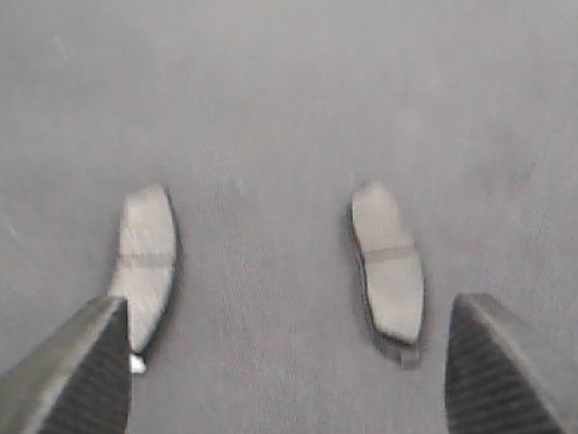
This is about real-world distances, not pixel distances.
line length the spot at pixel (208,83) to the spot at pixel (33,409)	0.444 m
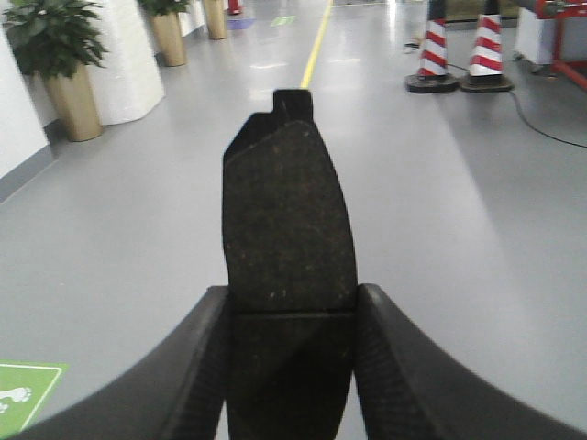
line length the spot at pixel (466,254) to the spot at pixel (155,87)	2.956 m
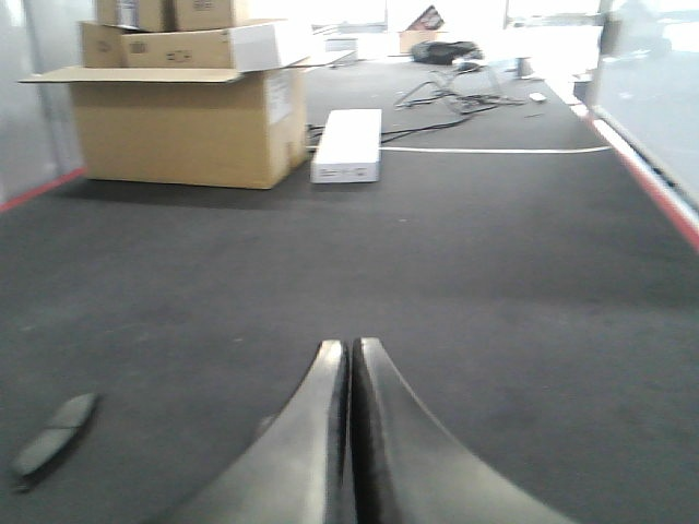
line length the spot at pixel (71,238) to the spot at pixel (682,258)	0.985 m
